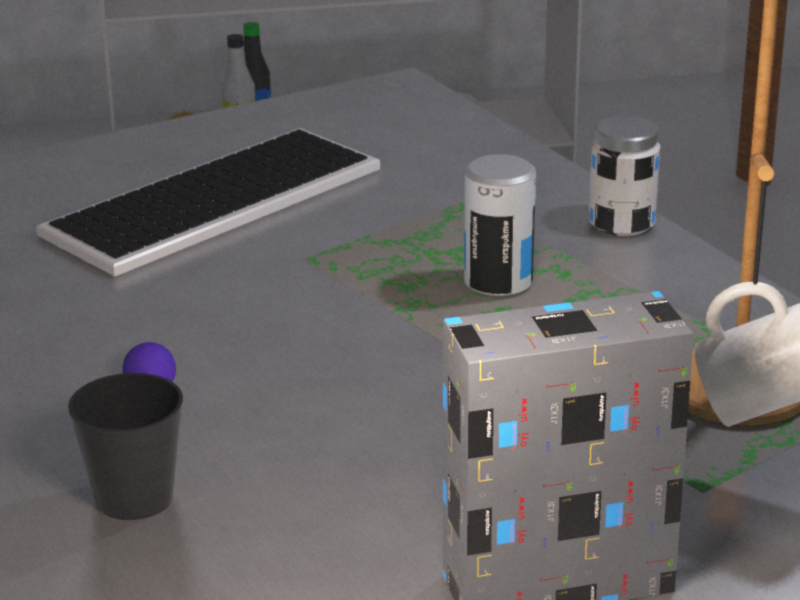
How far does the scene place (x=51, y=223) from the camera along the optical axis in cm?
184.9

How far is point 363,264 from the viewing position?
179.8 cm

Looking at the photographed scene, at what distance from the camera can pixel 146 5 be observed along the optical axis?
323.4 centimetres

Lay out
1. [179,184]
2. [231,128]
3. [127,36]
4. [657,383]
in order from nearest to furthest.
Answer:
[657,383]
[179,184]
[231,128]
[127,36]

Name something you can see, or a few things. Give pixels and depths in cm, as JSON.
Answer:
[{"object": "keyboard", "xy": [205, 201], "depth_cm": 189.5}, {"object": "can", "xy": [499, 225], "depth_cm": 169.4}]

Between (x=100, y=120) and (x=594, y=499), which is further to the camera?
(x=100, y=120)

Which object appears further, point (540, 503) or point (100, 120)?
point (100, 120)

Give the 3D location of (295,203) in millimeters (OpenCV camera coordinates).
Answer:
(-110, -101, 1924)

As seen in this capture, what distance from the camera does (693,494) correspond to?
1440 mm

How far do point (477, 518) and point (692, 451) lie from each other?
30.5 centimetres

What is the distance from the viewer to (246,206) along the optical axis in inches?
74.26

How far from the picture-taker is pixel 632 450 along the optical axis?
1260mm

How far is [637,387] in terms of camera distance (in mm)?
1237

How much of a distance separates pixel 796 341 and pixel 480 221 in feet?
1.351

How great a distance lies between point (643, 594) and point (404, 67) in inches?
126.78

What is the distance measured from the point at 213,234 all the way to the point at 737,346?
0.650 metres

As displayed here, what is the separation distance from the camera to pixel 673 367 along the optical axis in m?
1.236

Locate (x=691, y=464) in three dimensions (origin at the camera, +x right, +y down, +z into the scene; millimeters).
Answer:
(235, 132, 1477)
